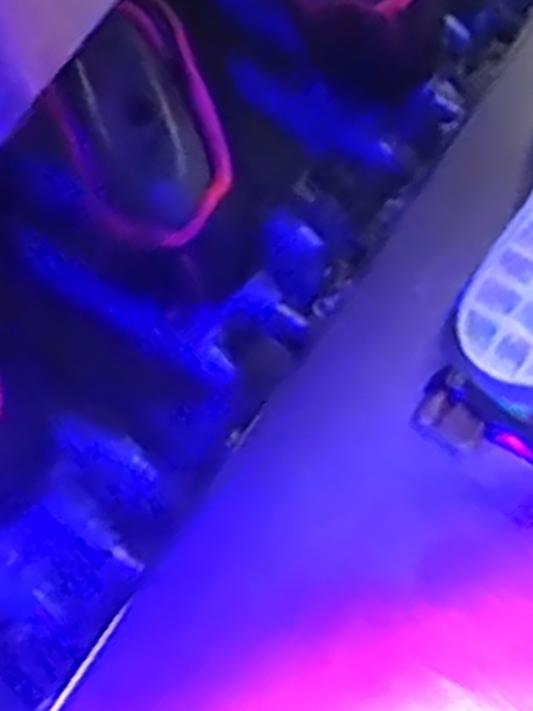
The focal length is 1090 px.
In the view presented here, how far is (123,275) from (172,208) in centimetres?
10.4

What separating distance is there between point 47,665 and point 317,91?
0.32 m

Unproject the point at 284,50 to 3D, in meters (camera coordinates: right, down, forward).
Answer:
(0.010, -0.161, 0.577)

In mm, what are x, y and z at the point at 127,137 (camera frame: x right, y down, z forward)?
(-58, -91, 459)

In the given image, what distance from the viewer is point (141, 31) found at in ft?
1.56

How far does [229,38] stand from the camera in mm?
574

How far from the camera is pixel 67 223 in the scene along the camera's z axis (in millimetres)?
562

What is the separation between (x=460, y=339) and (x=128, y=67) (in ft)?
0.60

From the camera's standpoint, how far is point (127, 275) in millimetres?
561

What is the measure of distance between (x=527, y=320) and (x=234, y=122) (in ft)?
0.65

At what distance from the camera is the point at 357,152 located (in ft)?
1.90

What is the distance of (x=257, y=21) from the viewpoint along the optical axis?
58.0 cm

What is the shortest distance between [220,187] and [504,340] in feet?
0.47

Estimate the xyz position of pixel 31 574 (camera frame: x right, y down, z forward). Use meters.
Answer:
(-0.109, 0.102, 0.518)

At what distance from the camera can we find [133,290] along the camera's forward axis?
56.2cm

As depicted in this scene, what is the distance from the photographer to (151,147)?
1.501ft

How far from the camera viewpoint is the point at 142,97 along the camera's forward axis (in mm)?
457
